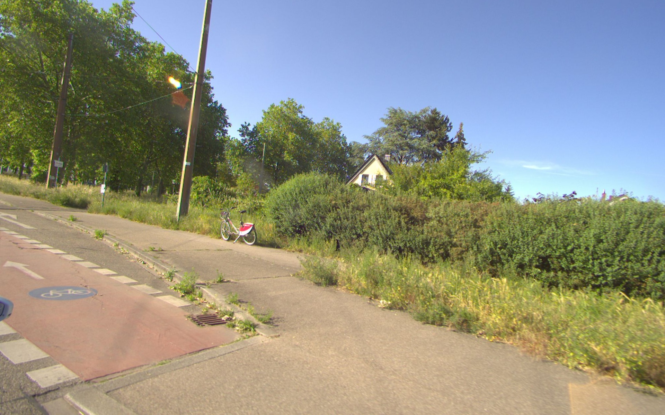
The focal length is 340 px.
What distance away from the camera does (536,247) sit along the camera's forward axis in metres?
7.49

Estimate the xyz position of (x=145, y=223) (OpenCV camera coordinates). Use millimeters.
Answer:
(-7638, 276, 13873)

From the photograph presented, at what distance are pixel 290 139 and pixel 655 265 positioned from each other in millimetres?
47845

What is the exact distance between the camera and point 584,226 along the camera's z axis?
727cm

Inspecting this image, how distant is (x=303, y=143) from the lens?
56.1 m

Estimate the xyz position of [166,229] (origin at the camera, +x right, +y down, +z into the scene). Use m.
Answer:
(-6.35, 0.44, 12.95)

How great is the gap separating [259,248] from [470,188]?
831 centimetres

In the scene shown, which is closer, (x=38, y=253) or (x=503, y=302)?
(x=503, y=302)

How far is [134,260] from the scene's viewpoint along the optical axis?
302 inches

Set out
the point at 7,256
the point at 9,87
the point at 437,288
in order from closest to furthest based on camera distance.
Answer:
1. the point at 437,288
2. the point at 7,256
3. the point at 9,87

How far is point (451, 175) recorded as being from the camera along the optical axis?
46.9 feet

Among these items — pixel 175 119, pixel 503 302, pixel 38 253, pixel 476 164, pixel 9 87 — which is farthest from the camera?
pixel 175 119

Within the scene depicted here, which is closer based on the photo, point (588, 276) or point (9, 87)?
point (588, 276)

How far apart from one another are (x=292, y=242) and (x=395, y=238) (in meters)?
3.22

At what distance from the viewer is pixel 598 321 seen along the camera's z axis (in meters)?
4.32

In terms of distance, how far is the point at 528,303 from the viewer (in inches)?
198

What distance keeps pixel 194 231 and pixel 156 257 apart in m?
5.13

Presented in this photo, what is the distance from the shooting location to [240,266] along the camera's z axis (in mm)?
7635

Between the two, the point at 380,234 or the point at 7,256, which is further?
the point at 380,234

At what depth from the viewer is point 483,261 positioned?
26.7 feet

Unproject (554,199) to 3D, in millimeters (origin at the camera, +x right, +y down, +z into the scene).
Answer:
(5365, -416, 8316)

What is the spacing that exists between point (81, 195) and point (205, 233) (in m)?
16.3

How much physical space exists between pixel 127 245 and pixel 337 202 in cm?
584
